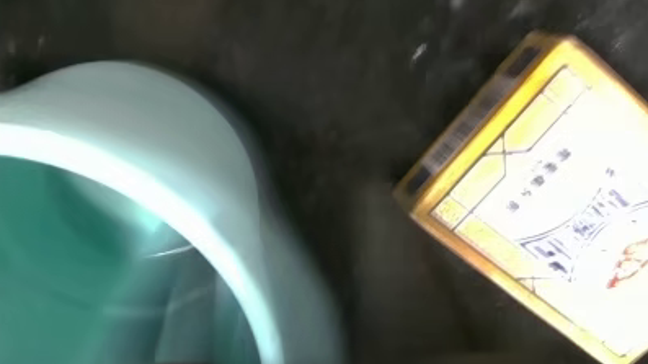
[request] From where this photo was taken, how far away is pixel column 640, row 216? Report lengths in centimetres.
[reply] 16.5 centimetres
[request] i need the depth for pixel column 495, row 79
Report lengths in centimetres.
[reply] 15.9 centimetres
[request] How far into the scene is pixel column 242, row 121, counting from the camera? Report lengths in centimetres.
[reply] 15.4 centimetres
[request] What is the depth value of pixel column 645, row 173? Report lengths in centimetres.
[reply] 16.1 centimetres
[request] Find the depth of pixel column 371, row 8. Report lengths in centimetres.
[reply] 14.9 centimetres
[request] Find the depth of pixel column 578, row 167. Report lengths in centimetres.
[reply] 15.7 centimetres
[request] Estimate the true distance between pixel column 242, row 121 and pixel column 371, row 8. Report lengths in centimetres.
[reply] 4.7 centimetres
